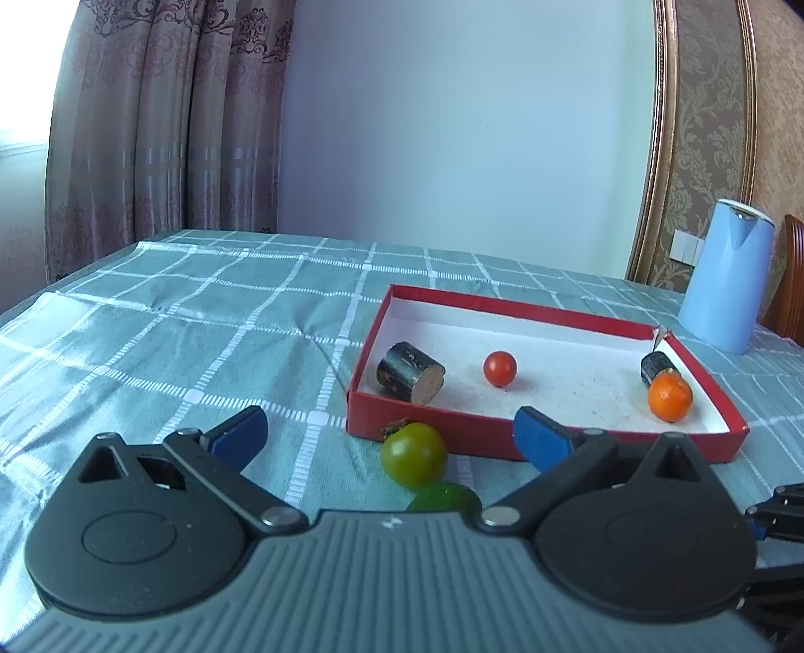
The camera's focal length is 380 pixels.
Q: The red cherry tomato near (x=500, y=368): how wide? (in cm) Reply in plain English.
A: From the image, the width of the red cherry tomato near (x=500, y=368) is estimated at 2.7cm.
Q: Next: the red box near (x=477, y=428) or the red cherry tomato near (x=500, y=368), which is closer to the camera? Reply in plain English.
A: Between the red box near (x=477, y=428) and the red cherry tomato near (x=500, y=368), the lens is nearest to the red box.
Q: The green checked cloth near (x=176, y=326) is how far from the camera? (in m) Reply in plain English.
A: The camera sees the green checked cloth near (x=176, y=326) at a depth of 0.302m.
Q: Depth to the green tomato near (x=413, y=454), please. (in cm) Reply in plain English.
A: The green tomato near (x=413, y=454) is at a depth of 17.3cm.
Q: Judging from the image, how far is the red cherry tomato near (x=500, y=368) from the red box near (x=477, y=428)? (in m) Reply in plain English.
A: The Euclidean distance from the red cherry tomato near (x=500, y=368) to the red box near (x=477, y=428) measures 0.086m.
